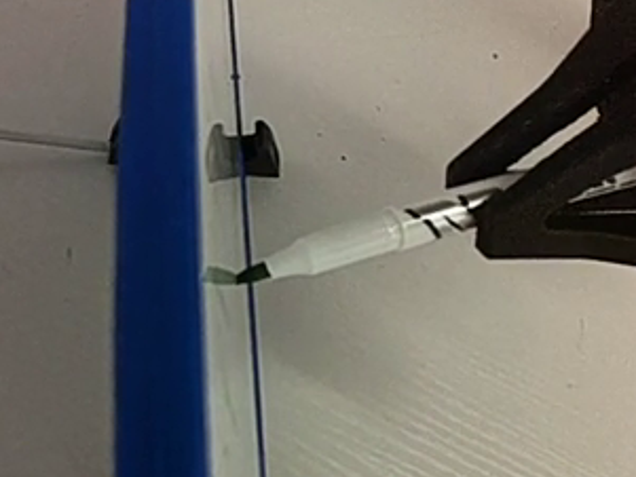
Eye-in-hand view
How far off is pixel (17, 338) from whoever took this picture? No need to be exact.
0.25 metres

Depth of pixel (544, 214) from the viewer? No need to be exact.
0.15 metres

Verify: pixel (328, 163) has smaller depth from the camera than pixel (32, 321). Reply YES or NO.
NO

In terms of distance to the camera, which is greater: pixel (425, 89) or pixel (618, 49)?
pixel (425, 89)

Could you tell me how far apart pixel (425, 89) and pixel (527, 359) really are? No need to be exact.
0.16 metres

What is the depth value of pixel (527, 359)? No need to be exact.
0.32 metres

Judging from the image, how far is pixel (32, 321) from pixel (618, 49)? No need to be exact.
0.22 metres

